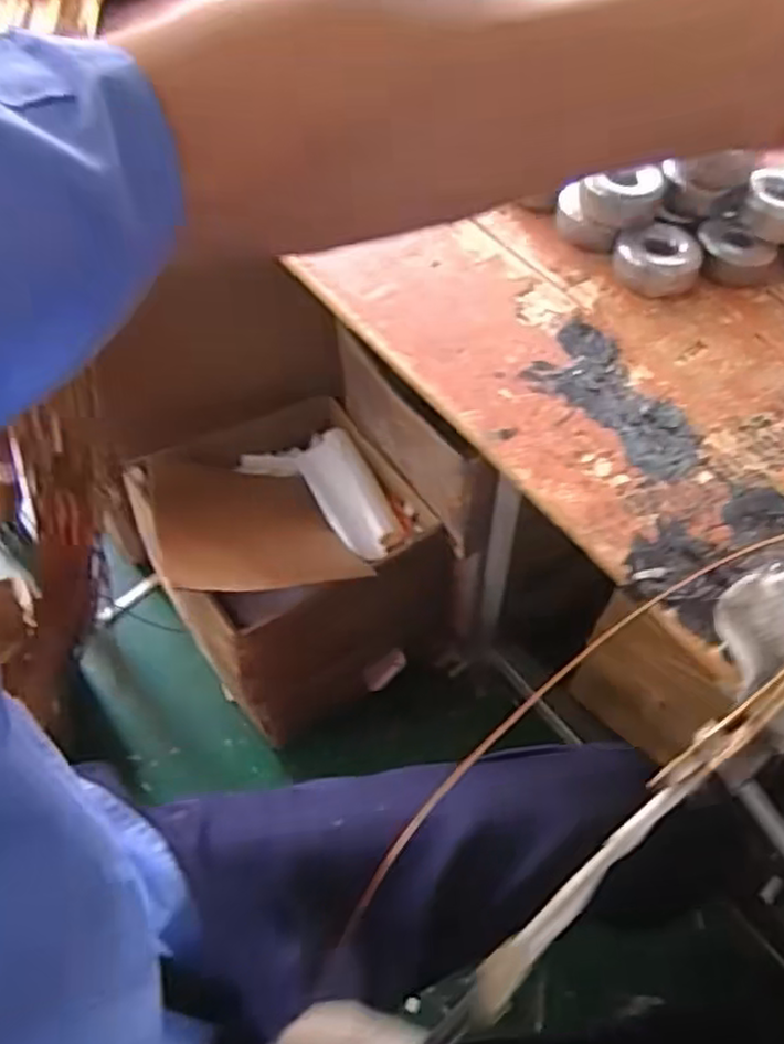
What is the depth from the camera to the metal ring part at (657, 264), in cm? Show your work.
Edges: (611, 258), (703, 258)
Actual size across the view ≈ 8.0 cm
Size in pixels = 703 − 611 = 92 px
Focal length ≈ 800 px
Distance = focal length × actual size / size in pixels = 800 × 8.0 / 92 = 69.6 cm
